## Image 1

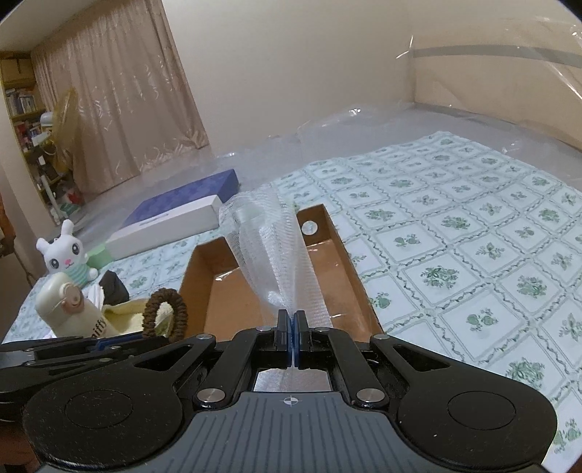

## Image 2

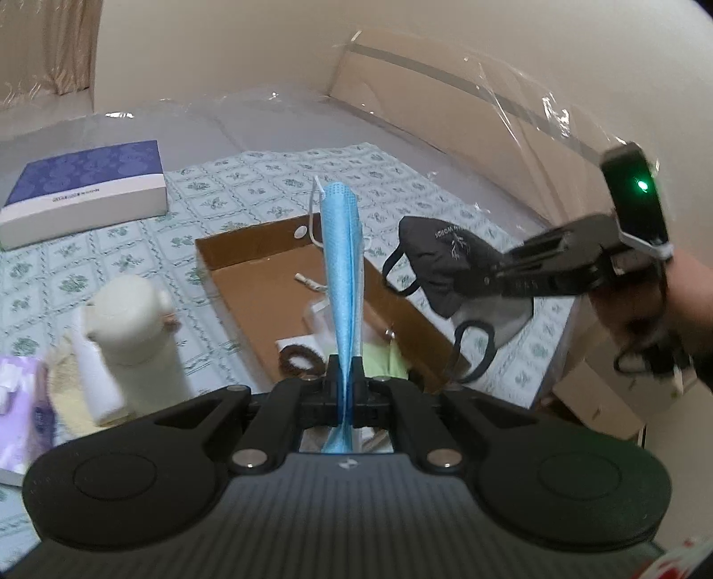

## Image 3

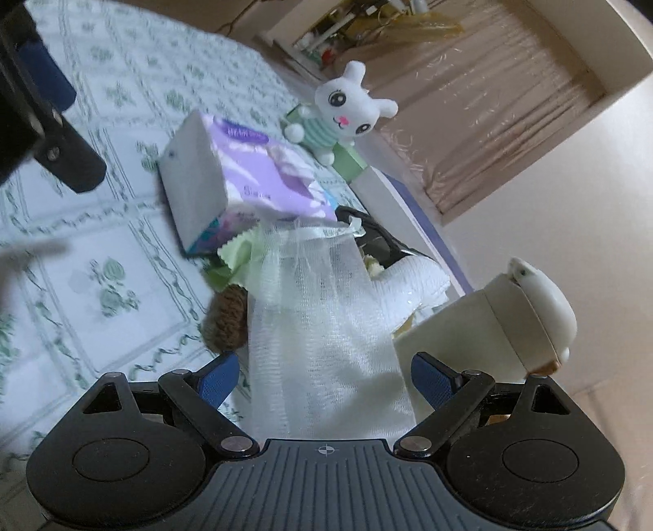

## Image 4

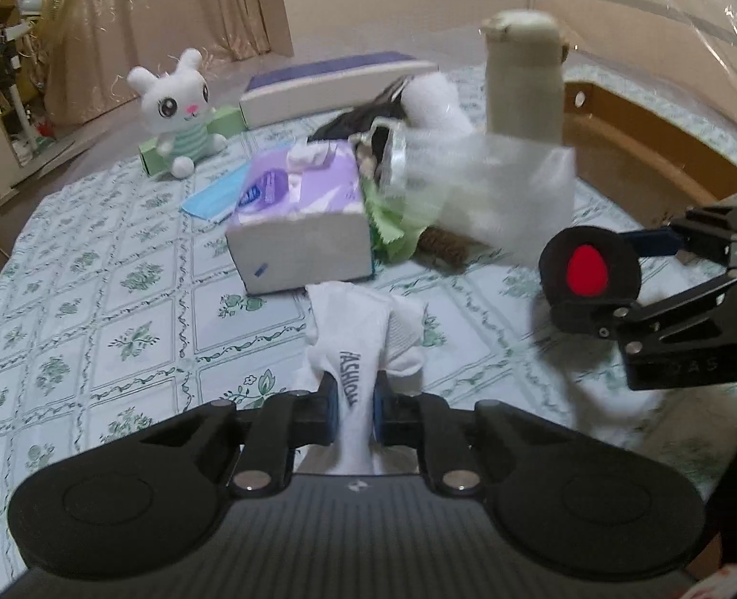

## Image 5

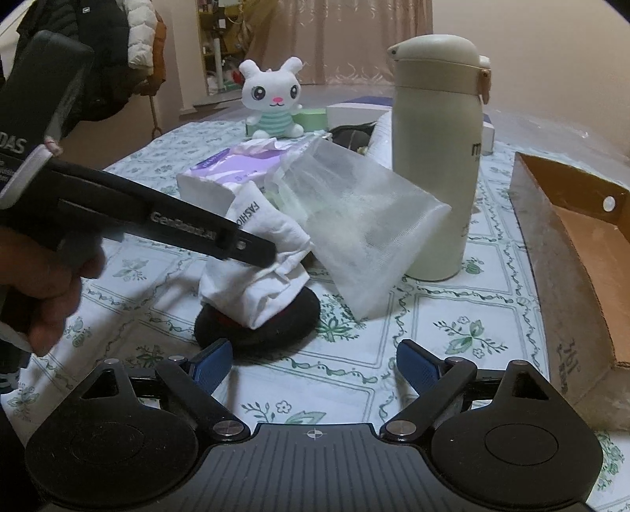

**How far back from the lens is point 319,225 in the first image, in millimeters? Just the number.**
425

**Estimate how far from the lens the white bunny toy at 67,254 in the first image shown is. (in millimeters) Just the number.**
524

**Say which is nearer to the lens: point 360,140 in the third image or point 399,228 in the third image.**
point 399,228 in the third image

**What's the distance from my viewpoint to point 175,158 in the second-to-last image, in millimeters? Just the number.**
442

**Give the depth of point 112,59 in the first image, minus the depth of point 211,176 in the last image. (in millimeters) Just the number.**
1139

